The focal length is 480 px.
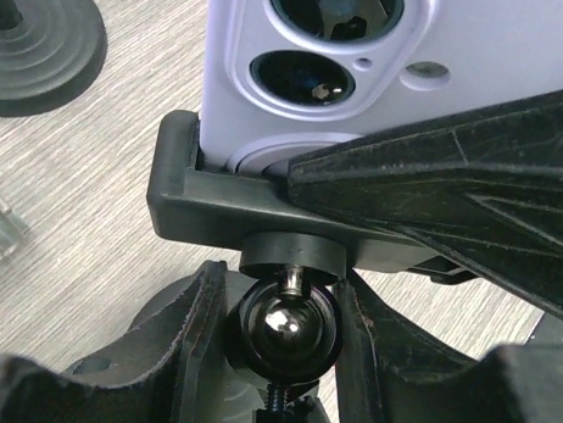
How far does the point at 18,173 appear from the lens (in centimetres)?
28.4

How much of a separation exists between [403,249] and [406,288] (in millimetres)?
202

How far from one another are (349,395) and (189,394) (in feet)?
0.138

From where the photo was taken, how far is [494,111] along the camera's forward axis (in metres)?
0.071

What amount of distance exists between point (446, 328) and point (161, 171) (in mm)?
258

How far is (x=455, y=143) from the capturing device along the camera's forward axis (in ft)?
0.243

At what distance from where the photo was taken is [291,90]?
79 mm

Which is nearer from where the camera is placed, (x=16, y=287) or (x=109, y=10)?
(x=16, y=287)

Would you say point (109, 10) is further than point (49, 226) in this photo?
Yes

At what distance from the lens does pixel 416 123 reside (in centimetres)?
8.1

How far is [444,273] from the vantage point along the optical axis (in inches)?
5.40

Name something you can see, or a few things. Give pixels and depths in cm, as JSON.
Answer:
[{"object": "pale lavender case", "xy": [413, 34], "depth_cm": 6.1}]

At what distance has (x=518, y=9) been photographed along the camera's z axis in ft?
0.181

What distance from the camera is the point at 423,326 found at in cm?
30.7

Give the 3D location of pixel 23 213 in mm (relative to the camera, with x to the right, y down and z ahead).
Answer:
(-148, 2, 277)

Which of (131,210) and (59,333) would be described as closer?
(59,333)

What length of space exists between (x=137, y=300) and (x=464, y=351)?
210 millimetres

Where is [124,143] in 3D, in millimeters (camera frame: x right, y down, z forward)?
(-99, -43, 305)
